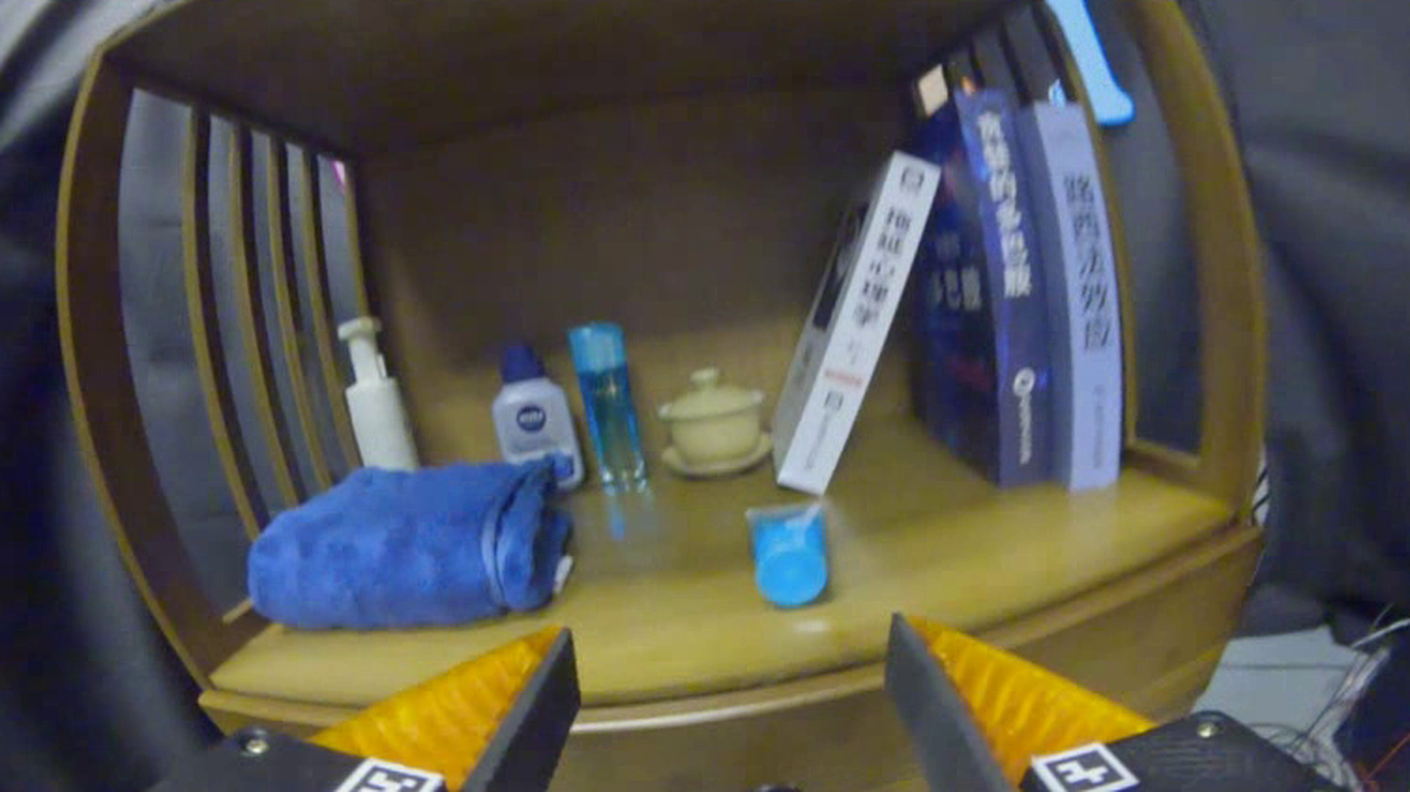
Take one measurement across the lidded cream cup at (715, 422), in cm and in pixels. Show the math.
True span ≈ 7.4 cm
Edge pixels: (663, 426), (763, 419)
Span in pixels = √((763 − 663)² + (426 − 419)²) = 100 px
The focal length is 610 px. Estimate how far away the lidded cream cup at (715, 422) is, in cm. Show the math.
Depth = focal length × true span / span in pixels = 610 × 7.4 / 100 = 45.1 cm
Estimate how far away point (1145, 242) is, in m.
0.60
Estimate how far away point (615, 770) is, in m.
0.20
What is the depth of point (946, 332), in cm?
40.8
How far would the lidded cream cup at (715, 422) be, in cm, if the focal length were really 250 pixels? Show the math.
Depth = focal length × true span / span in pixels = 250 × 7.4 / 100 = 18.5 cm
